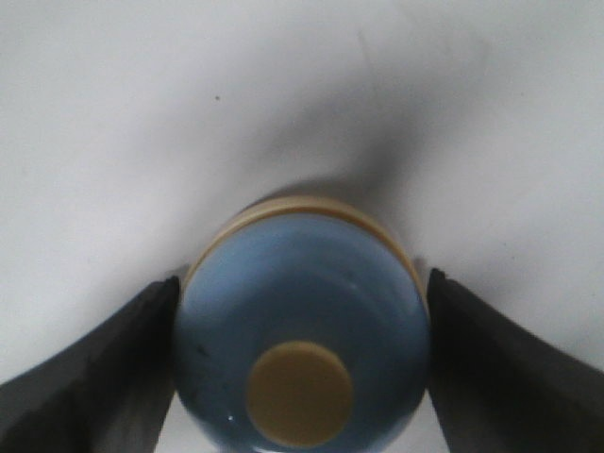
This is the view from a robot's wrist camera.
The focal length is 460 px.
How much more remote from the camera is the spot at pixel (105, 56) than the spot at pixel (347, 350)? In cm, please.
4.5
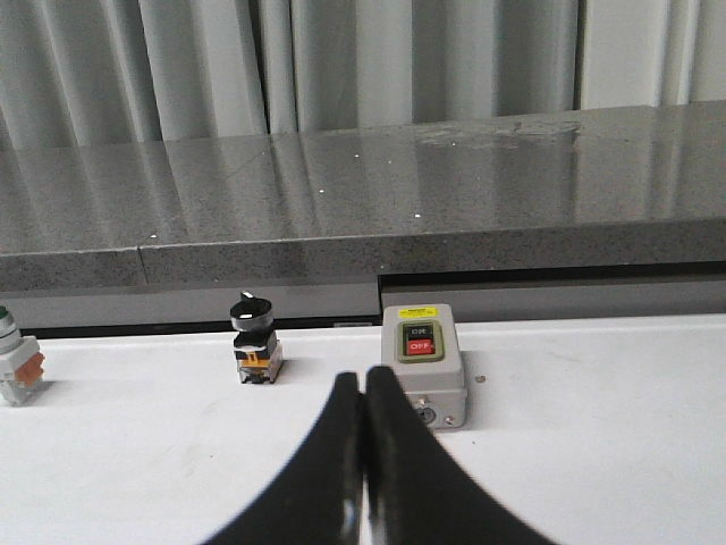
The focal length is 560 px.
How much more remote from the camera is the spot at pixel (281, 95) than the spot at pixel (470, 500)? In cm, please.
100.4
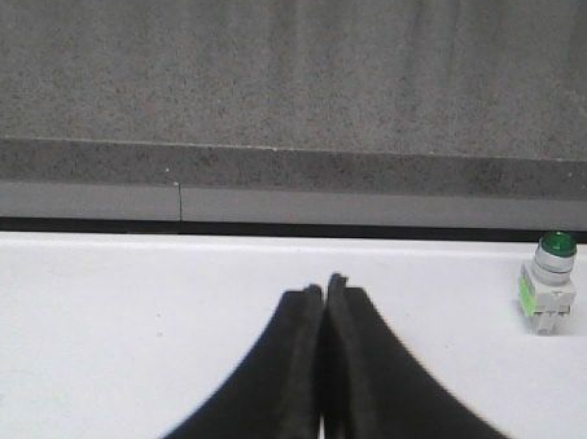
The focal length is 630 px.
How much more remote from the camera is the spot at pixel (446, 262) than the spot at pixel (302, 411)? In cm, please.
47.3
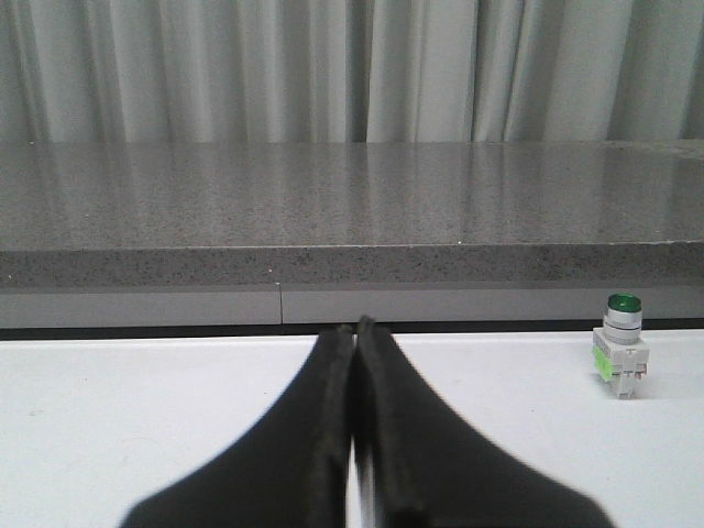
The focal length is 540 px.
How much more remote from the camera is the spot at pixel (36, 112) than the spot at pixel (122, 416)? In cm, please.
68.2
